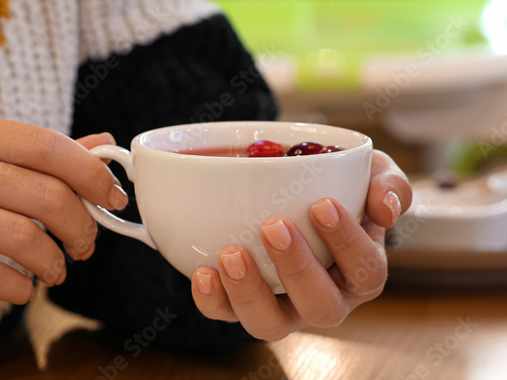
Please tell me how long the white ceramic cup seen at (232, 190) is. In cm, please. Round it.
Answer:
Somewhere around 12 cm.
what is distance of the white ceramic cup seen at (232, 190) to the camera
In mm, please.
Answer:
The depth is 533 mm.
